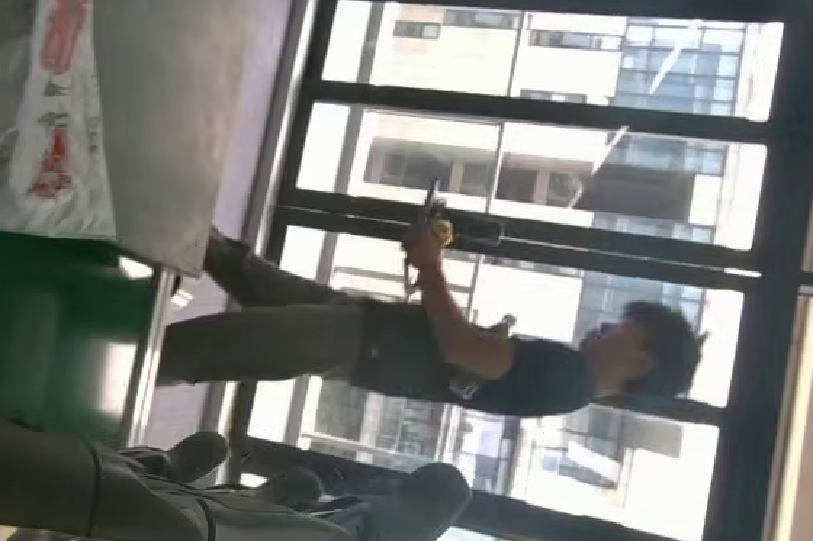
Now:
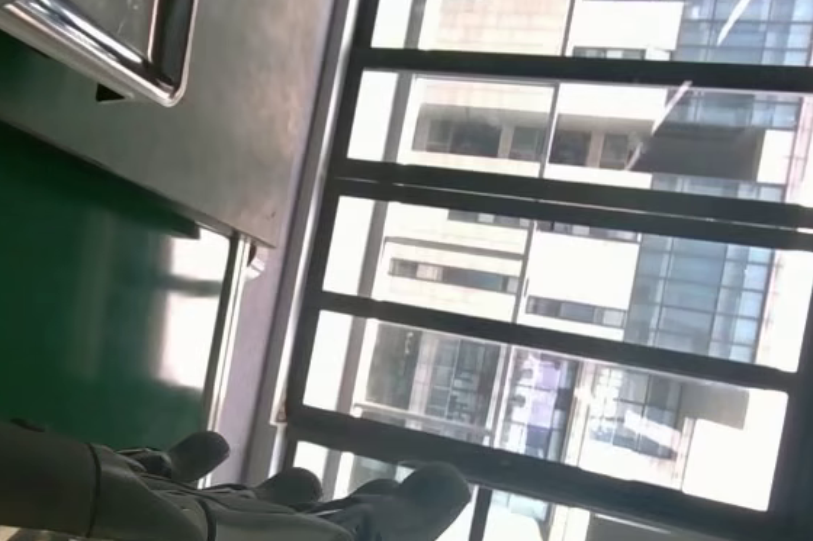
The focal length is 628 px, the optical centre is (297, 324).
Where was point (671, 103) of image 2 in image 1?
[610, 146]
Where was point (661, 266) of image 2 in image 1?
[602, 301]
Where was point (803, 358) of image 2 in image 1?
[732, 393]
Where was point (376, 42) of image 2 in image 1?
[327, 75]
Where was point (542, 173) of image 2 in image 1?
[488, 208]
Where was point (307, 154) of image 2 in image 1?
[255, 182]
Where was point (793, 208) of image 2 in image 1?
[720, 249]
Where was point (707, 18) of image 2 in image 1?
[642, 68]
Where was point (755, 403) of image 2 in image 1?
[689, 436]
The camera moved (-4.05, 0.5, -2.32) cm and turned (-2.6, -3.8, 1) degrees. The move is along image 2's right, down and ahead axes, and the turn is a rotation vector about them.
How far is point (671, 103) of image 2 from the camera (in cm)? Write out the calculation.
Same point in image 1: (610, 146)
Lens distortion: small
Without the rotation = (610, 146) rotated by (2.6, 3.8, -1) degrees = (665, 101)
Disparity in x = 665 - 671 = -6 px, too small to triangulate
Depth by eye: about 230.1 cm
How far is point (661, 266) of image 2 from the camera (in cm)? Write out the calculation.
Same point in image 1: (602, 301)
Lens distortion: small
Without the rotation = (602, 301) rotated by (2.6, 3.8, -1) degrees = (656, 265)
Disparity in x = 656 - 661 = -5 px, too small to triangulate
Depth by eye: about 223.1 cm
